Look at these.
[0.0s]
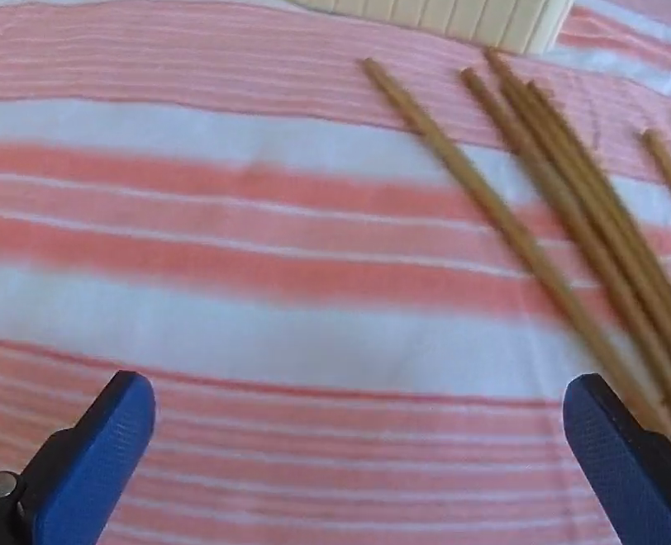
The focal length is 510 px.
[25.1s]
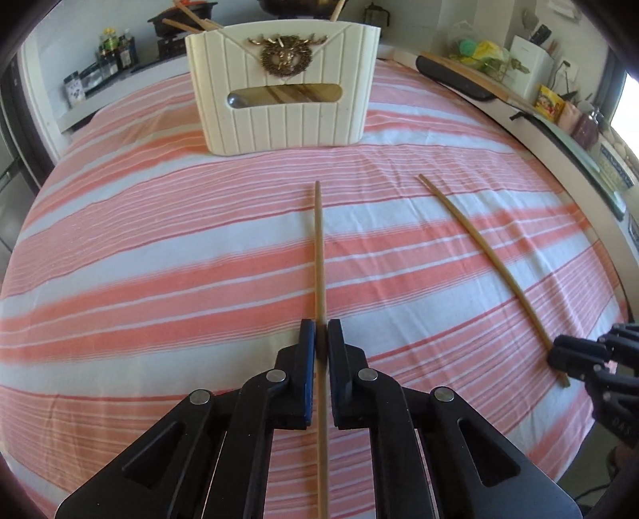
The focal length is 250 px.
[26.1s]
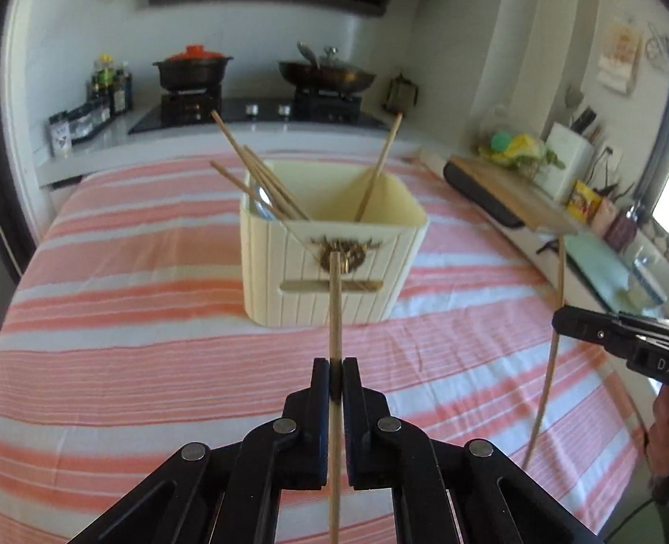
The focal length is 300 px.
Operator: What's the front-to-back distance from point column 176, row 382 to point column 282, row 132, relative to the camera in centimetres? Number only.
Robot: 40.4
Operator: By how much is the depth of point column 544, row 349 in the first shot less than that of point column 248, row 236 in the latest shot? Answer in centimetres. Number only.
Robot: 7.5
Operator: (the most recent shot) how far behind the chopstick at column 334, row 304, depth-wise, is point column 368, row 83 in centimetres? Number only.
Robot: 65.8
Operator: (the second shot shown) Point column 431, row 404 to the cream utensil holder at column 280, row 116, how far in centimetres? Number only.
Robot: 22.2
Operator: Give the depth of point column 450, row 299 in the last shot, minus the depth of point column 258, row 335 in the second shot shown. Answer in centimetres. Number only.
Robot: 24.6
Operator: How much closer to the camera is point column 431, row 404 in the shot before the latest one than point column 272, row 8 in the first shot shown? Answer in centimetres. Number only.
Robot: 17.2
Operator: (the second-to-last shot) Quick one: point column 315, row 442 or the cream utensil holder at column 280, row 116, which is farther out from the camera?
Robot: cream utensil holder at column 280, row 116
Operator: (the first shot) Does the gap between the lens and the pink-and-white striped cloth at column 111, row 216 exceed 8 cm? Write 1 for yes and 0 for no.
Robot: 1
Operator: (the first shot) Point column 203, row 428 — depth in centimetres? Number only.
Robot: 12.9
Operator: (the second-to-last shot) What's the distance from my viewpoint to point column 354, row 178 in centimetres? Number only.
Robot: 19.7
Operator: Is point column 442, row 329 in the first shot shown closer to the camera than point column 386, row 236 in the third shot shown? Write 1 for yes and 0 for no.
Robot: 1
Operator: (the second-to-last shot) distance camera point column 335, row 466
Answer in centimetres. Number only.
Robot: 9.0
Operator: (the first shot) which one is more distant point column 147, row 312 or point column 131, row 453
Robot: point column 147, row 312
